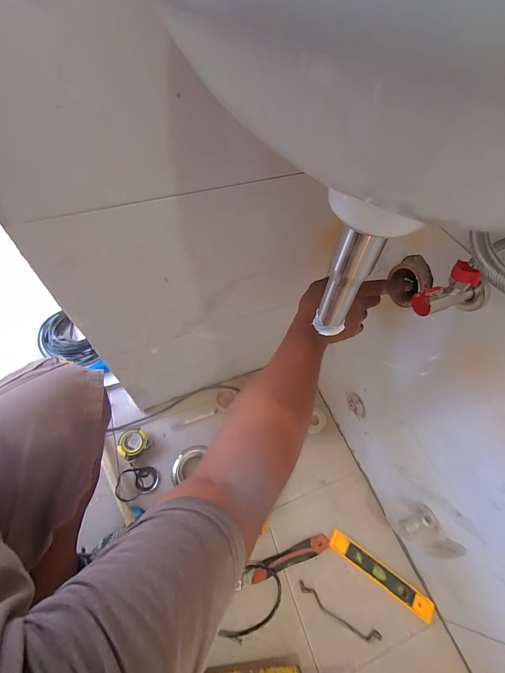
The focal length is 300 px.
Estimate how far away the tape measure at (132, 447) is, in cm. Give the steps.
Opposite edges: (118, 455), (145, 432)
Real span ≈ 8.8 cm
Span in pixels = √((145 − 118)² + (455 − 432)²) = 35 px
Distance from the camera = focal length × real span / span in pixels = 300 × 8.8 / 35 = 75.4 cm
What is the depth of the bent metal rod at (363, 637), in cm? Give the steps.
Opposite edges: (299, 585), (382, 640)
Real span ≈ 19.9 cm
Span in pixels = √((382 − 299)² + (640 − 585)²) = 100 px
Distance from the camera = focal length × real span / span in pixels = 300 × 19.9 / 100 = 59.7 cm
